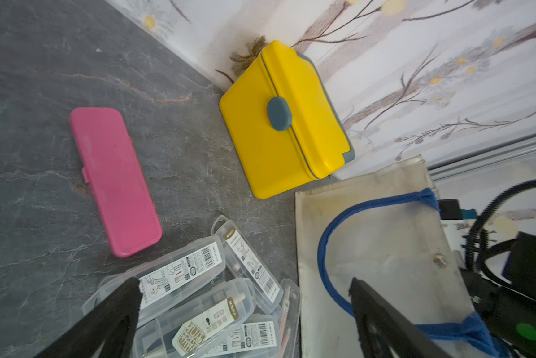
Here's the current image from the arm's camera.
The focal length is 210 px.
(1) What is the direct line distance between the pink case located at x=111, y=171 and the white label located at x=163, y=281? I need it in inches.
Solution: It comes to 4.7 in.
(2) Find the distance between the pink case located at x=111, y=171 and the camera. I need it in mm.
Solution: I'd estimate 219 mm.
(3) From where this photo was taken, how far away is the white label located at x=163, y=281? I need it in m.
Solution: 0.194 m from the camera.
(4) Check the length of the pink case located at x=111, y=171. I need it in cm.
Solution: Probably 15.3 cm.
